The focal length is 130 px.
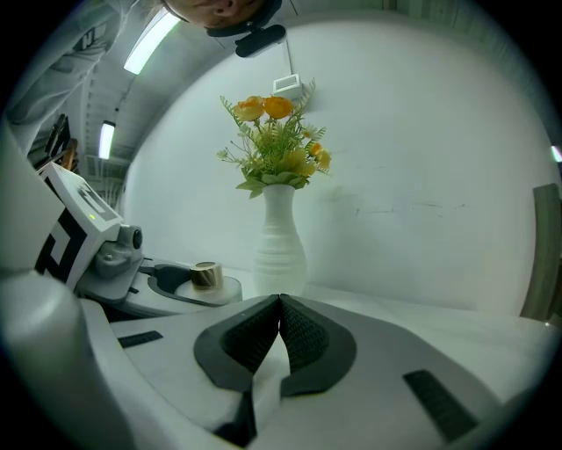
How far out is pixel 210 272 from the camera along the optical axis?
11.2 cm

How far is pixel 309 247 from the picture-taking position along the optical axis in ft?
1.022

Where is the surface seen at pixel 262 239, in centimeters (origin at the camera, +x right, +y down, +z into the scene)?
(-2.9, 2.4, 21.3)

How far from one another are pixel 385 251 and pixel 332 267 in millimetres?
126

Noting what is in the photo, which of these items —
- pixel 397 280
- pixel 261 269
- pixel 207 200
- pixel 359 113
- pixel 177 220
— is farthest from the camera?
pixel 177 220

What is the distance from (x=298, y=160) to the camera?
0.637ft

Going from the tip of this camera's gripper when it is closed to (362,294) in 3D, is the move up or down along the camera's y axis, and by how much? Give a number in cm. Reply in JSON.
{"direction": "down", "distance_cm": 10.7}

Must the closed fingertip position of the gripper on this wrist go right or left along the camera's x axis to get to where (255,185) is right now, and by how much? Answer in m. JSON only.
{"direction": "left", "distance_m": 0.035}

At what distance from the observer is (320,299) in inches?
9.91

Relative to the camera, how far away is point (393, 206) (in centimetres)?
24.1

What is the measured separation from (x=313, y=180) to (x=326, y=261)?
19.6cm

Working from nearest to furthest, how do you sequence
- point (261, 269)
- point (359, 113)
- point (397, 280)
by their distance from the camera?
point (261, 269) → point (397, 280) → point (359, 113)

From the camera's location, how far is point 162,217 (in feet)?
2.238

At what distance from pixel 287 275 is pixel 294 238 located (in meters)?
0.059

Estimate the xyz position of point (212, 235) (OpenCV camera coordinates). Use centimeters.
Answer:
(-25.5, 3.8, 45.9)

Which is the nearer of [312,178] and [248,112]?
[248,112]

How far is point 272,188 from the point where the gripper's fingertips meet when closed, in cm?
15.0

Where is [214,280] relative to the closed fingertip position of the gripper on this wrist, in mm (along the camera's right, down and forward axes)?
(-56, 0, 8)

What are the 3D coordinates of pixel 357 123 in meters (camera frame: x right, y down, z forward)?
(0.199, -0.264, 0.268)

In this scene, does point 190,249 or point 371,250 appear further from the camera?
point 190,249

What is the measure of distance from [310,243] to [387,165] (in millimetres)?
263

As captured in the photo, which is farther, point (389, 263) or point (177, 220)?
point (177, 220)

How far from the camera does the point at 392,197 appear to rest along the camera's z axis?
0.793ft

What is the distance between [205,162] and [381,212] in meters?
0.645

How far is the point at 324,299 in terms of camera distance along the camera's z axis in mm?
251

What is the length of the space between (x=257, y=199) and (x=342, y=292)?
0.330 m

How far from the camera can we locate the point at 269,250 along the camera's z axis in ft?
0.664
